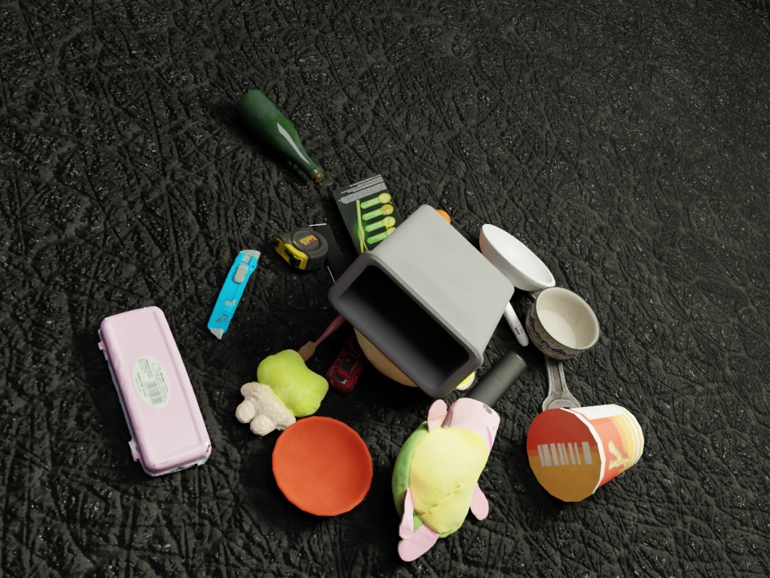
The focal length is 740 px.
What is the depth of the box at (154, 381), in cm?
84.3
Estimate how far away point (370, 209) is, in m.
1.11
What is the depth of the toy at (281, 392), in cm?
90.0
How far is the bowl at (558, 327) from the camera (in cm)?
114.4
